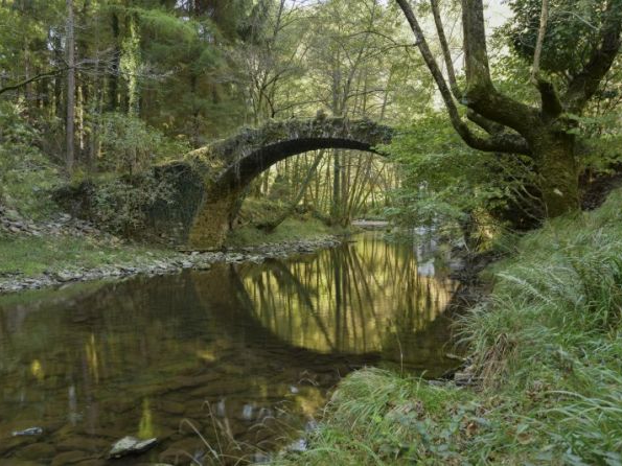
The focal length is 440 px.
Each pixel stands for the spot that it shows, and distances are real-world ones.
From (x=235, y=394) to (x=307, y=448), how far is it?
1.20 meters

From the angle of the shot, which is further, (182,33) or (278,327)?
(182,33)

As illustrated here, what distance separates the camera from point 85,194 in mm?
12260

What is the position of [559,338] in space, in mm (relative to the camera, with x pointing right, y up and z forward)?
(1400, -592, 2535)

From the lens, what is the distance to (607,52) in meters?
6.14

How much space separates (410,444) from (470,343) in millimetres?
2550

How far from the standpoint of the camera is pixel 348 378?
357cm

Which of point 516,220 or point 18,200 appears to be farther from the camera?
point 18,200

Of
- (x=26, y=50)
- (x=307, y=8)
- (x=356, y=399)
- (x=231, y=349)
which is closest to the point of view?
(x=356, y=399)

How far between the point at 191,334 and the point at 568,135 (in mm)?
5215

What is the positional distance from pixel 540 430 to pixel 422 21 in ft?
28.3

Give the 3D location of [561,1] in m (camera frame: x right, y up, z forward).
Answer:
(3.63, 3.35, 6.51)

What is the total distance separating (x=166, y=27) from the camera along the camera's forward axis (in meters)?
12.8

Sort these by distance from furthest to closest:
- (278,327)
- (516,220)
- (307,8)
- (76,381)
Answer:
1. (307,8)
2. (516,220)
3. (278,327)
4. (76,381)

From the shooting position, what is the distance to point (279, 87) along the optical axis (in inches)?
766

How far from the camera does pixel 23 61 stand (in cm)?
1464

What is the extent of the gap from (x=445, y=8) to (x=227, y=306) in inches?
298

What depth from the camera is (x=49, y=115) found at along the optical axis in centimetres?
1706

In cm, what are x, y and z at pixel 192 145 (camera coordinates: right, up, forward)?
(-421, 311, 1566)

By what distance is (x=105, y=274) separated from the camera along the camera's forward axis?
9037 millimetres

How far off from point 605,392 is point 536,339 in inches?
39.2

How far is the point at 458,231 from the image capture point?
8.68 m
